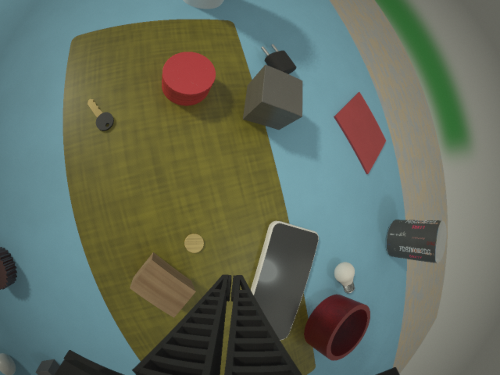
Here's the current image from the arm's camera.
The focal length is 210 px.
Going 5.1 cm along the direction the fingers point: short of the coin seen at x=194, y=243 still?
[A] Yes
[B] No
[A]
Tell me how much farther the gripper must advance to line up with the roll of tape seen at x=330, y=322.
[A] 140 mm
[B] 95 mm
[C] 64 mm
[C]
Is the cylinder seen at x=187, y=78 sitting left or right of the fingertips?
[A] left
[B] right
[A]
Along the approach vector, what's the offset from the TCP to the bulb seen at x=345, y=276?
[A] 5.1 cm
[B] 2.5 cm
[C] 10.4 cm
[C]
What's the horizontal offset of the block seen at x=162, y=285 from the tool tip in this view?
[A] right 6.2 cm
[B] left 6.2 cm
[B]
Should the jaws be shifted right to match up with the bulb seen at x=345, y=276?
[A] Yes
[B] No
[A]
